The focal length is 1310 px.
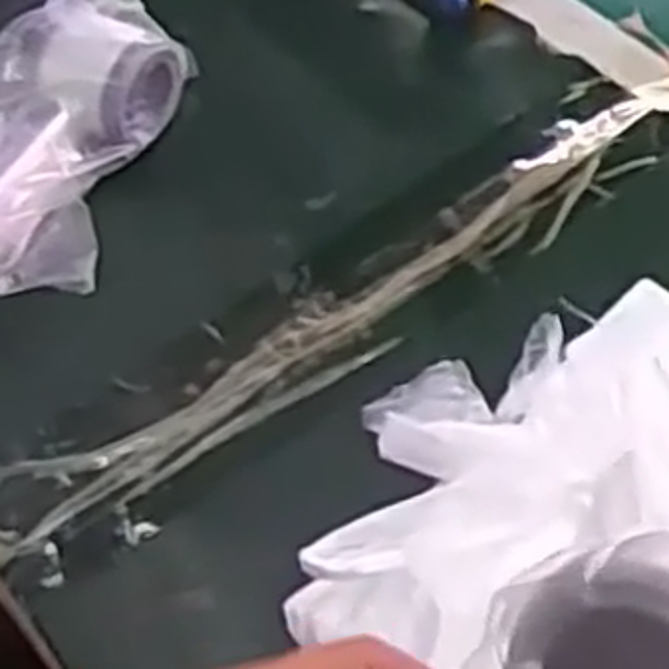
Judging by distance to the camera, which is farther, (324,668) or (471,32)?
(471,32)

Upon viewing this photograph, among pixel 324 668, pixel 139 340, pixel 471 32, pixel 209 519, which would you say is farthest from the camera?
pixel 471 32

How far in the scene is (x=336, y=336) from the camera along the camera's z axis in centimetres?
59.4

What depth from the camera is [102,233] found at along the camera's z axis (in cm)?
63.6

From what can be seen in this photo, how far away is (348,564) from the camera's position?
46.4 centimetres

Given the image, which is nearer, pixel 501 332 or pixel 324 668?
pixel 324 668

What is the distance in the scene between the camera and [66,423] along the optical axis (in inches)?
22.46

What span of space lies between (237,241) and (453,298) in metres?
0.110

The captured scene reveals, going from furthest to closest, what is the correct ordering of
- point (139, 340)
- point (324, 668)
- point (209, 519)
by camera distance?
point (139, 340)
point (209, 519)
point (324, 668)

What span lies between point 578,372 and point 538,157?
0.611 ft

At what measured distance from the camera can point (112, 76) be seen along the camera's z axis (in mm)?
626

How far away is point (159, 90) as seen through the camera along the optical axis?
65.9cm

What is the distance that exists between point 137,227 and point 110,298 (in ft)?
0.142

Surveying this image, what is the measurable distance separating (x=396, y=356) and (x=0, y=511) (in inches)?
7.11

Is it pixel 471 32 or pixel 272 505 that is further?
pixel 471 32

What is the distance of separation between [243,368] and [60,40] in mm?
190

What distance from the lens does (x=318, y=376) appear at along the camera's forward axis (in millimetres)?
582

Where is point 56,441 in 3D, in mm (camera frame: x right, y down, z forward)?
(-119, 46, 563)

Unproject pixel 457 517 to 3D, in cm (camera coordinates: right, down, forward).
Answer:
(4.3, 6.4, 46.6)

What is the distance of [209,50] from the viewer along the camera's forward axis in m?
0.715

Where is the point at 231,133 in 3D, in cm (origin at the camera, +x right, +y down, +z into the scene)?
(-5.4, -10.5, 67.9)

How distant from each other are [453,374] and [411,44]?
0.779 feet

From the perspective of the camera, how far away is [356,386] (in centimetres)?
57.7
